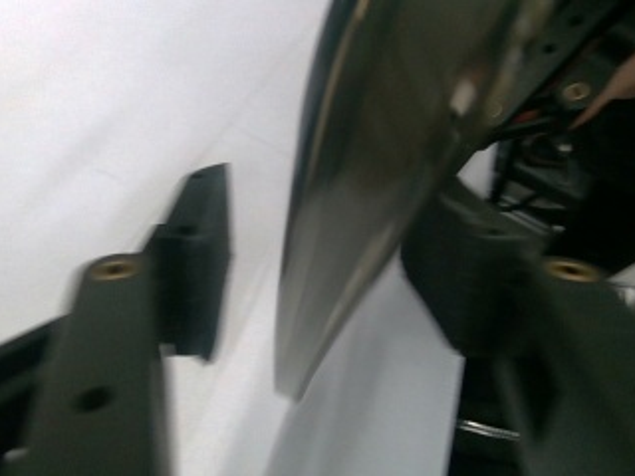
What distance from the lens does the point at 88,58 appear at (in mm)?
294

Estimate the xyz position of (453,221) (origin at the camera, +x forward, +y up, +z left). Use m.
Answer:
(0.092, 0.004, -0.028)

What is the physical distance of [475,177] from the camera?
0.355 m

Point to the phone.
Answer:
[376, 149]

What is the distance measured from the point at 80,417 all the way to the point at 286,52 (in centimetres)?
36.6

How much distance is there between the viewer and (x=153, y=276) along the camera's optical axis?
3.12 inches

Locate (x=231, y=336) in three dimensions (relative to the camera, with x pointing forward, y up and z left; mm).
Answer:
(222, -51, 45)

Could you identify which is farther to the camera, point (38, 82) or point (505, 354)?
point (38, 82)

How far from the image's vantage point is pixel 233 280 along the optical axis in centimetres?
23.9

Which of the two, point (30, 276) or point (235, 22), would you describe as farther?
point (235, 22)

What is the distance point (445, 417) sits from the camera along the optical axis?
0.238m

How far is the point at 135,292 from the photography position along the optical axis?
7.2 cm

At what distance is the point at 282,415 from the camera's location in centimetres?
21.0

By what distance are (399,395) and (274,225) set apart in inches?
4.81

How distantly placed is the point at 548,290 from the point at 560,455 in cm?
2.6

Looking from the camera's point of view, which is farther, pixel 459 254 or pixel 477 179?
pixel 477 179

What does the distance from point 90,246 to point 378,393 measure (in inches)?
6.79

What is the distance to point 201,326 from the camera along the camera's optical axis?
0.090m
